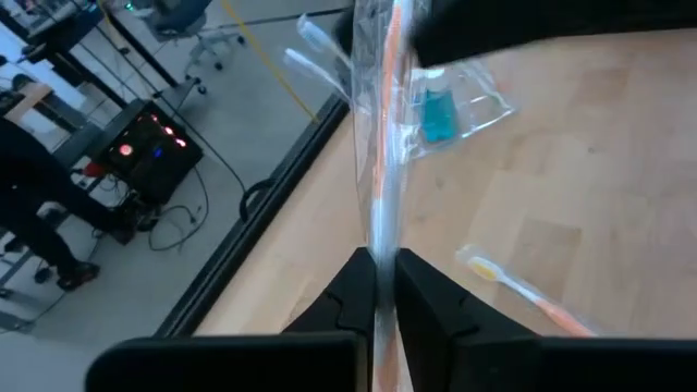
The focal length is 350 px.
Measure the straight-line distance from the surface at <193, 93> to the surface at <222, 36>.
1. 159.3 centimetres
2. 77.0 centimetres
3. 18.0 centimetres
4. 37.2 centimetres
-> 2. 77.0 centimetres
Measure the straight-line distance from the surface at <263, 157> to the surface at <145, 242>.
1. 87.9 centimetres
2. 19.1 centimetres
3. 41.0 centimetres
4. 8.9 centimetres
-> 1. 87.9 centimetres
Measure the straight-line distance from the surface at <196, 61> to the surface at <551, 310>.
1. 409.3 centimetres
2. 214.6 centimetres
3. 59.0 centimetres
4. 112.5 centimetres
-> 1. 409.3 centimetres
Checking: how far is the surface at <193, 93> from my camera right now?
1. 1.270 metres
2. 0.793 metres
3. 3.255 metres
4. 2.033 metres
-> 3. 3.255 metres
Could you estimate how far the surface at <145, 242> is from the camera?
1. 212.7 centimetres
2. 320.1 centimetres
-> 1. 212.7 centimetres
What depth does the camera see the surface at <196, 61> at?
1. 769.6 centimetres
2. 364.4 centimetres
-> 2. 364.4 centimetres
